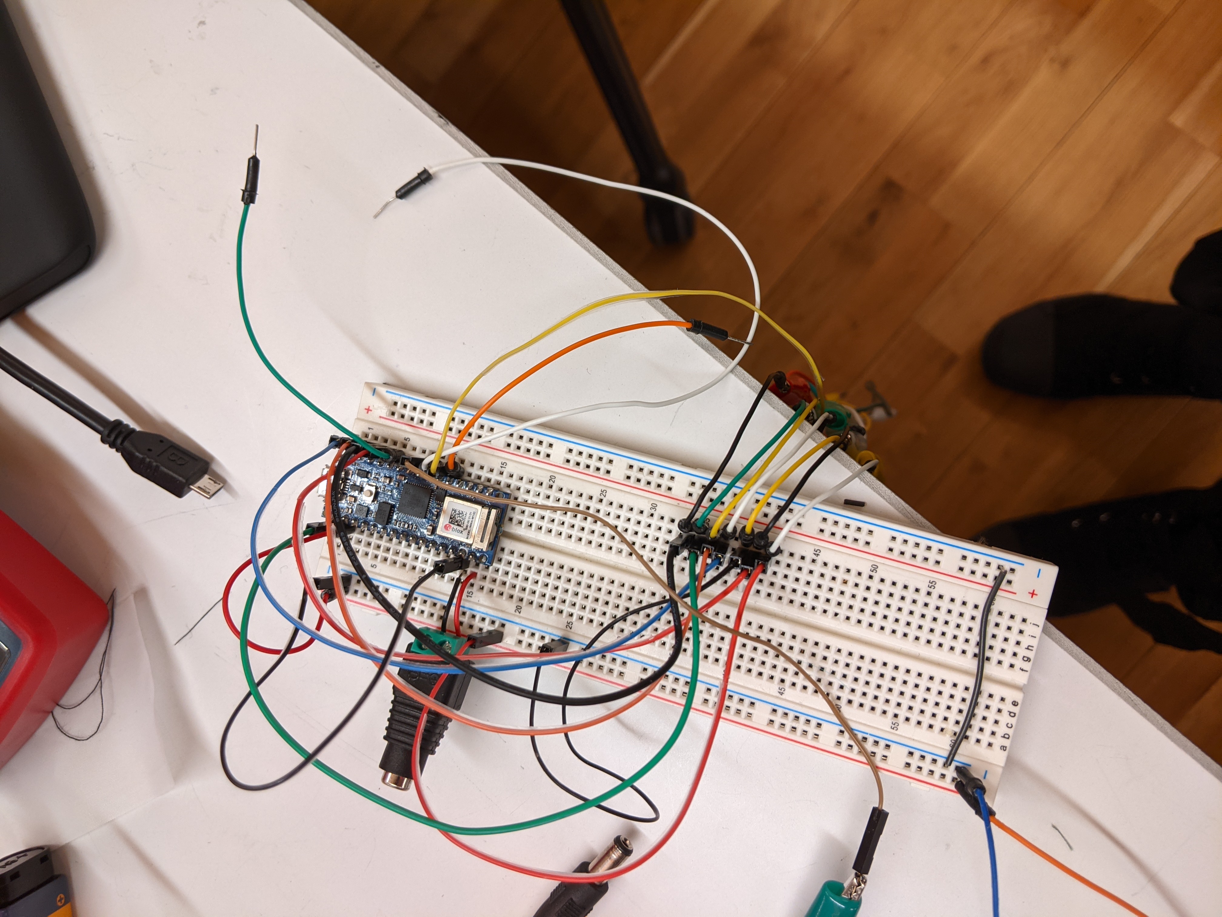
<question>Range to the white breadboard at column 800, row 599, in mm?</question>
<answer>Roughly 184 mm</answer>
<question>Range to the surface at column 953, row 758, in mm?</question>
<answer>Roughly 179 mm</answer>
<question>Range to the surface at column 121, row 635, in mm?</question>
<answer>Roughly 204 mm</answer>
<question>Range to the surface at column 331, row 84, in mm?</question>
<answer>Roughly 196 mm</answer>
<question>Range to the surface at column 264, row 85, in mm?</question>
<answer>Roughly 197 mm</answer>
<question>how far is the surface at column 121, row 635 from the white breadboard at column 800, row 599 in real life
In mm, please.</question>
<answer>Roughly 172 mm</answer>
